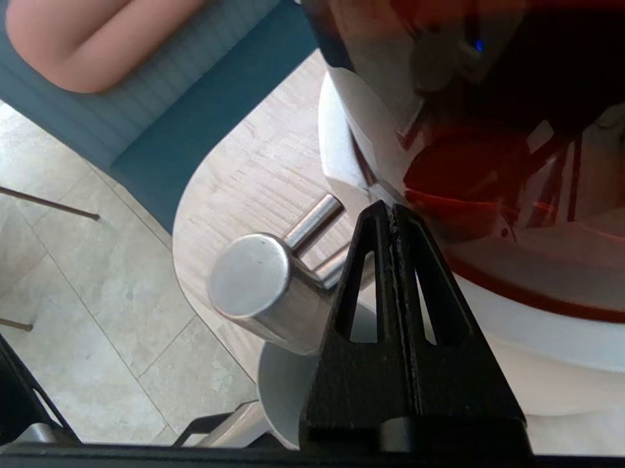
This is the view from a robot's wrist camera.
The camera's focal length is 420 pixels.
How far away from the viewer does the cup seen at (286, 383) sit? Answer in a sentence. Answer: The distance from the camera to the cup seen at (286, 383) comes out to 220 millimeters.
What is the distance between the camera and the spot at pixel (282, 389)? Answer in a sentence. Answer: The camera sees the spot at pixel (282, 389) at a depth of 217 millimeters.
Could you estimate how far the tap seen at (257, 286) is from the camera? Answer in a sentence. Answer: The depth of the tap seen at (257, 286) is 111 millimeters.
